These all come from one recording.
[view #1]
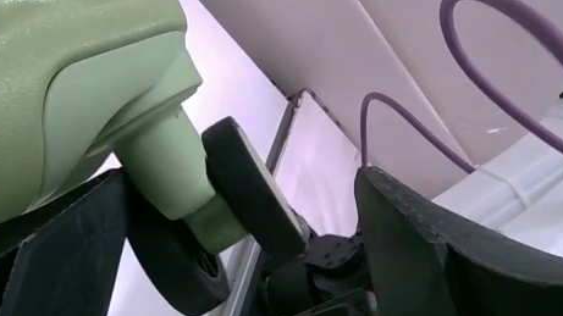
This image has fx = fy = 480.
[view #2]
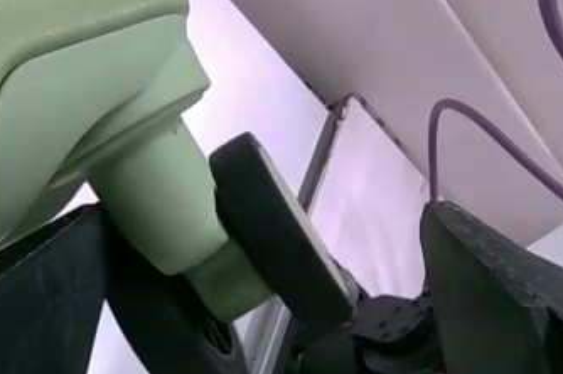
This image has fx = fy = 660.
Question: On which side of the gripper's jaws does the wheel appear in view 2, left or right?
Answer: left

